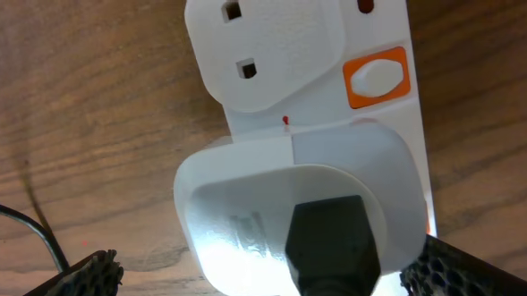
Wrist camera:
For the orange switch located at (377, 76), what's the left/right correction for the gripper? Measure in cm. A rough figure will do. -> Right by 4 centimetres.
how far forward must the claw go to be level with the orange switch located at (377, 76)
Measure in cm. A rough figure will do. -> About 2 centimetres.
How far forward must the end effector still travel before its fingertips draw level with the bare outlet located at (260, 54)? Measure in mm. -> About 26 millimetres.
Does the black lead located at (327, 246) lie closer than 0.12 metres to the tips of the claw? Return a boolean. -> True
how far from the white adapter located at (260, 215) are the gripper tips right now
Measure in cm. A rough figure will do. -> About 3 centimetres.
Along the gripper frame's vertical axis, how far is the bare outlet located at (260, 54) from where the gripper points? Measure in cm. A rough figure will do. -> Up by 6 centimetres.
